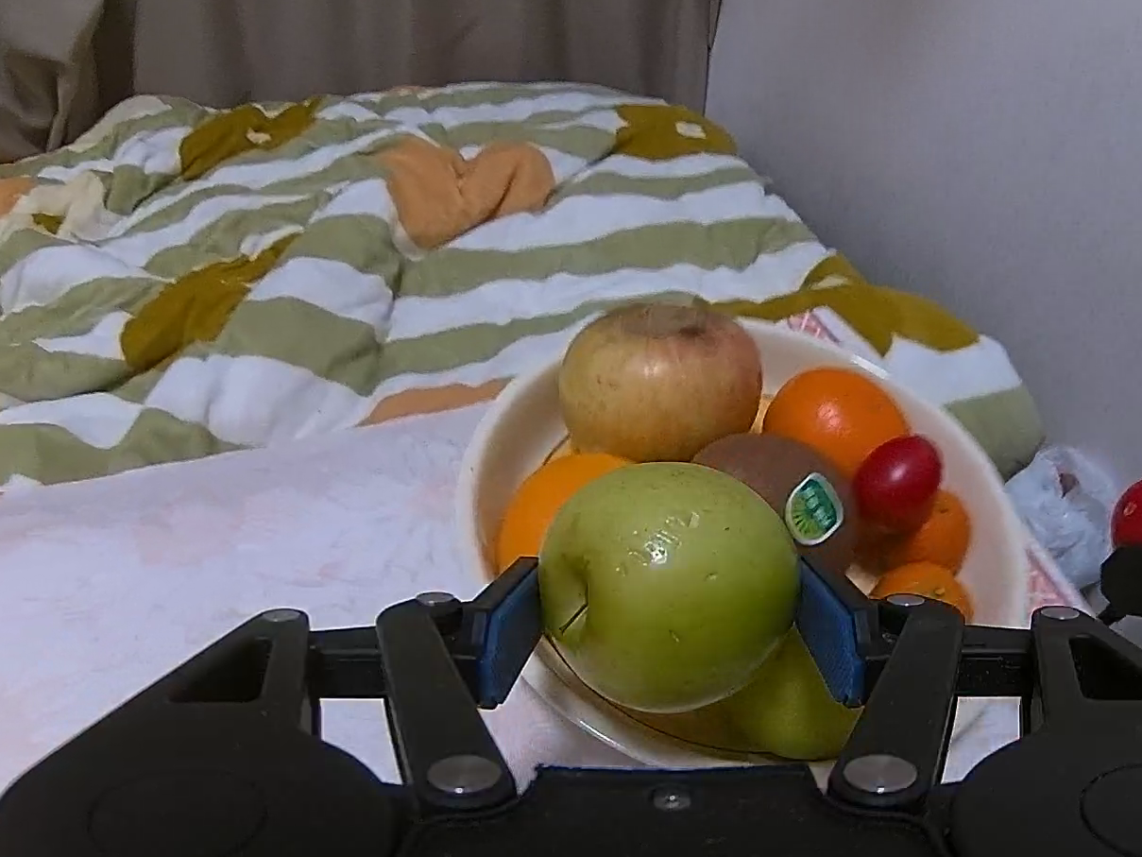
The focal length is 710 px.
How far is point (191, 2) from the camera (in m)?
0.846
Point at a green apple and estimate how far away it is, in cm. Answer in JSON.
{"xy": [670, 573], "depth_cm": 12.5}
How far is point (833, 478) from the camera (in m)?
0.216
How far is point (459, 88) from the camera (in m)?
1.075
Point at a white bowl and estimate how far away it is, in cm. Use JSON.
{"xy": [522, 428], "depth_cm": 25.5}
